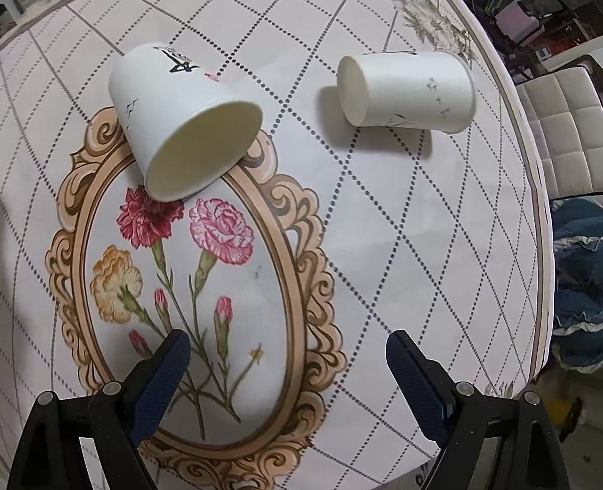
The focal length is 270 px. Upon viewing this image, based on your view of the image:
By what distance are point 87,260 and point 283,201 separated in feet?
0.48

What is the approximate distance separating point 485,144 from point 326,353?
0.27 meters

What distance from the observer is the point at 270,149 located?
0.572 ft

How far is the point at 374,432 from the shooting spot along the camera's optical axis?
0.19m

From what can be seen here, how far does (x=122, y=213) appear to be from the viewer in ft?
0.50

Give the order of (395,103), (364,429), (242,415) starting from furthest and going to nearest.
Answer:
(364,429) → (242,415) → (395,103)

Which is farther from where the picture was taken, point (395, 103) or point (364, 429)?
point (364, 429)

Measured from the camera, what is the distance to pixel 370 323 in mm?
190

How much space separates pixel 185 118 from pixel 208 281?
10.4cm

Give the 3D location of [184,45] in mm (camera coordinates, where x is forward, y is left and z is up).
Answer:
(158, 92, 167)

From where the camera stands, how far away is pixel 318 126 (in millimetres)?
182

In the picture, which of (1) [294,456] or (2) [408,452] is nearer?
(1) [294,456]

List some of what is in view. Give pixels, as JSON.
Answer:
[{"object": "white chair", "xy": [571, 139]}]

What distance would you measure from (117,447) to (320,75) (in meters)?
0.24

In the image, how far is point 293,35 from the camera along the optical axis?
0.18 m

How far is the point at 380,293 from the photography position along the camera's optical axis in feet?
0.63

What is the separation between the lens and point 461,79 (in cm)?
13.5

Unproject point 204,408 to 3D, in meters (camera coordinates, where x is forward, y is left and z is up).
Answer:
(0.160, 0.071, -0.120)
